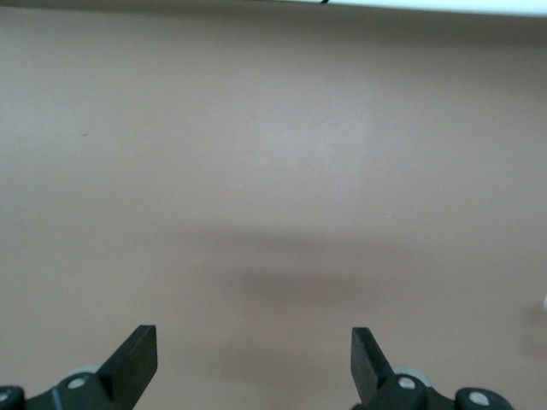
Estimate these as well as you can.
the spot at pixel (514, 379) distance from lens (cm) = 59
the spot at pixel (27, 346) range from camera (cm) = 68
the spot at pixel (50, 274) depth (cm) = 65
depth to the spot at pixel (496, 368) (cm) = 59
estimated depth of the spot at pixel (121, 173) (cm) = 61
the spot at pixel (27, 346) → the spot at pixel (316, 65) length (cm) = 79
camera range to the spot at pixel (316, 65) (cm) = 55
